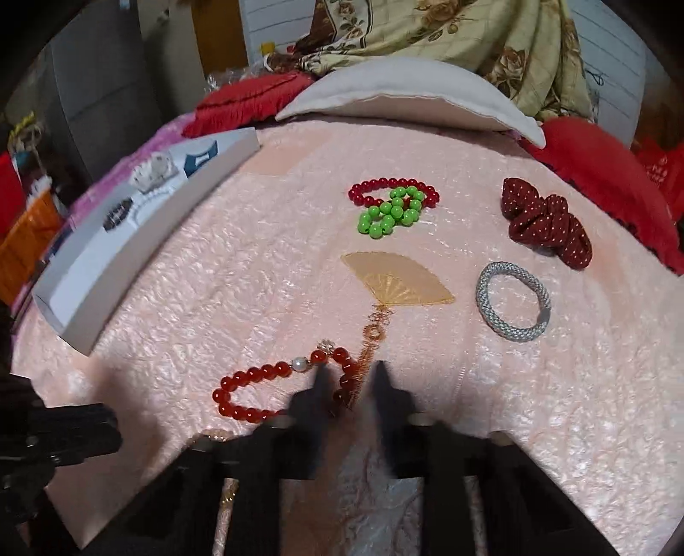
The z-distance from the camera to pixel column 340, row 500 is nine centimetres.
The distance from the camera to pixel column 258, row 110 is thirty-six centimetres.
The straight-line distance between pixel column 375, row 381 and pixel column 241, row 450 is six centimetres.
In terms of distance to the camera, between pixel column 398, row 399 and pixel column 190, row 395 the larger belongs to pixel column 190, row 395.
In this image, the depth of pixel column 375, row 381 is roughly eleven centimetres.
